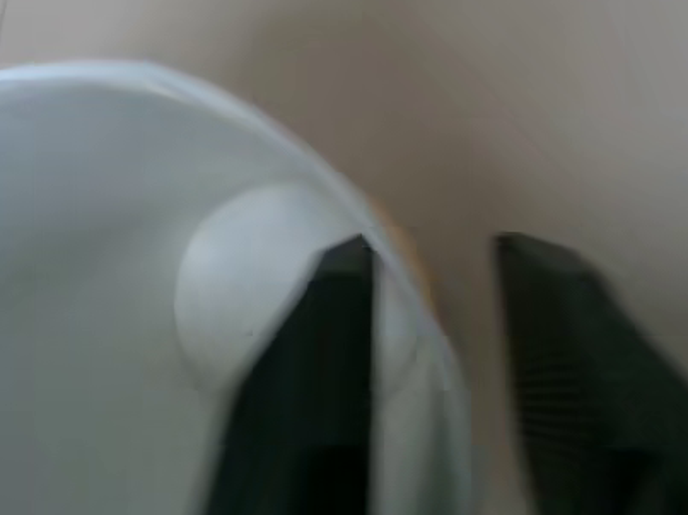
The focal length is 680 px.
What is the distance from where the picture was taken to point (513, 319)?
9.0cm

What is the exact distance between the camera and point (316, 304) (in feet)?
0.246

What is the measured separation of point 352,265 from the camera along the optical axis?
80 millimetres

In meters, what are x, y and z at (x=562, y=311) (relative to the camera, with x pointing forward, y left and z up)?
(0.075, -0.024, -0.006)

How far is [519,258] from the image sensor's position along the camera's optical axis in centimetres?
8.9

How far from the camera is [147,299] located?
0.143 m

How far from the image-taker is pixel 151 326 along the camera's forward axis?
145 mm

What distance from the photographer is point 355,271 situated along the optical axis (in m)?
0.078

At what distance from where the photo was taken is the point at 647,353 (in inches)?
2.80

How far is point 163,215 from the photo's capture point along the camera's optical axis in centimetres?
13.3
